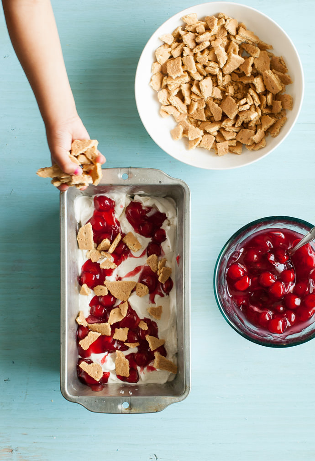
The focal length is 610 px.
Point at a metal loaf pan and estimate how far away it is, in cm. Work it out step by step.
Location: (71, 297)
Opposite edges: (121, 413), (132, 168)
Span in pixels = √((132 − 121)² + (413 − 168)²) = 245 px
Actual span ≈ 27.0 cm
Depth = focal length × actual span ÷ span in pixels = 610 × 27.0 ÷ 245 = 67.2 cm
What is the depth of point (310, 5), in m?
0.742
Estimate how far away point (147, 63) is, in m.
0.703
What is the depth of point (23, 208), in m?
0.753
